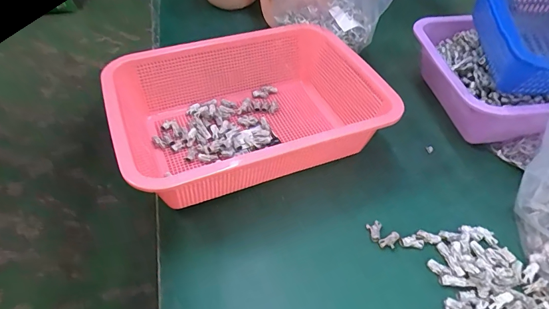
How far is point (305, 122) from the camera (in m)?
0.401
